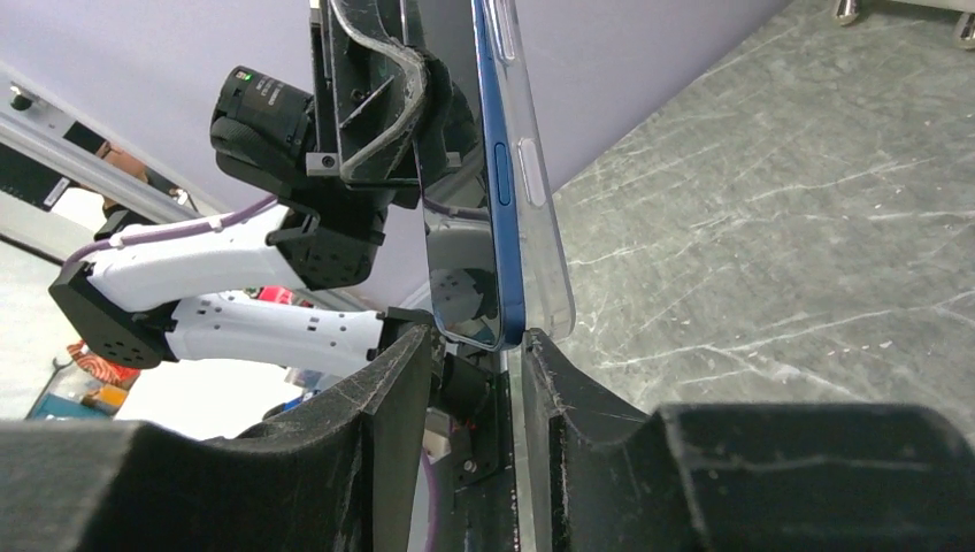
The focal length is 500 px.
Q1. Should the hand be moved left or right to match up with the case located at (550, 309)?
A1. right

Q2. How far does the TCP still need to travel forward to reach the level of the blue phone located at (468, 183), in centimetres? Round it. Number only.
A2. 5

